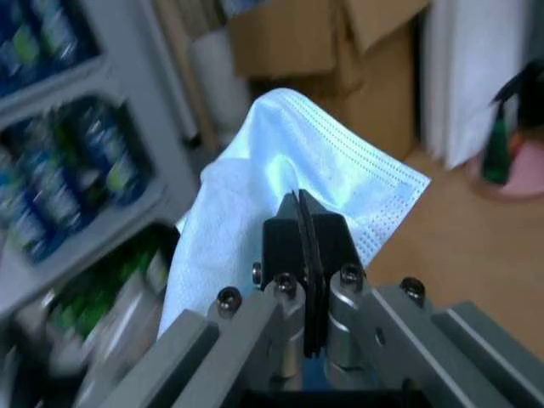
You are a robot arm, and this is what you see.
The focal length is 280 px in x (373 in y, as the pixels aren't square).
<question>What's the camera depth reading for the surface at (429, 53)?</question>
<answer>886 mm.</answer>
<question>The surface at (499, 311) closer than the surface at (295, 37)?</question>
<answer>Yes.</answer>
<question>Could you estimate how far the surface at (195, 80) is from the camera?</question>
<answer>1609 mm.</answer>
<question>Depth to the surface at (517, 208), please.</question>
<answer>735 mm.</answer>
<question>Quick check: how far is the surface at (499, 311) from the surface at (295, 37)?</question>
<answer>737 mm.</answer>
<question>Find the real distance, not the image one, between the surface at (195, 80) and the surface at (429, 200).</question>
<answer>1324 mm.</answer>
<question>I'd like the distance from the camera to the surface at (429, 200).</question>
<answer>863 mm.</answer>
